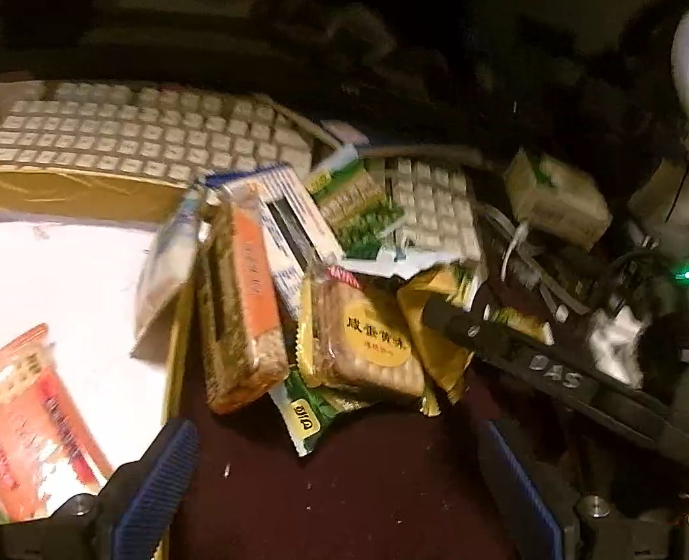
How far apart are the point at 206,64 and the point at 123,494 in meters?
0.33

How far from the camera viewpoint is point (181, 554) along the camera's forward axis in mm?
145

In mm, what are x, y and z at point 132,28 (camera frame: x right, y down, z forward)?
(-169, -211, 252)

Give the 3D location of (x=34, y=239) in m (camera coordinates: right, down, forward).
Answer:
(-0.208, -0.033, 0.215)

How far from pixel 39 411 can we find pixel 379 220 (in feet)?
0.76

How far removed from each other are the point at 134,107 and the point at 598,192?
44.6 centimetres

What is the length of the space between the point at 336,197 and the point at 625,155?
0.31m

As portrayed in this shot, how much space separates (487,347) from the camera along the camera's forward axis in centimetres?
16.0

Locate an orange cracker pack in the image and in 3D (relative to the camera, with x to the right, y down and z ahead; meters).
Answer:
(24, 420), at (-0.147, 0.060, 0.135)

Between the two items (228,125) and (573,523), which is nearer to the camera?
(573,523)

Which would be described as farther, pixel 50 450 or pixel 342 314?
pixel 342 314

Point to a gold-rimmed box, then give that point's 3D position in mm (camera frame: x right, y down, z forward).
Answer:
[32,186], at (-206, -68, 207)

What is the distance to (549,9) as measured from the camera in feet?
0.81

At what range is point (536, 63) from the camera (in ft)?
0.96

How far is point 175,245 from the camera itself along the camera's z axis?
18.0 cm

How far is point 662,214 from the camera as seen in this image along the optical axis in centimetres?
32.5

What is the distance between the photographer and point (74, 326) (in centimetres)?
19.4

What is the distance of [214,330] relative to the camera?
197 millimetres

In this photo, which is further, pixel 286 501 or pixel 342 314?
pixel 342 314
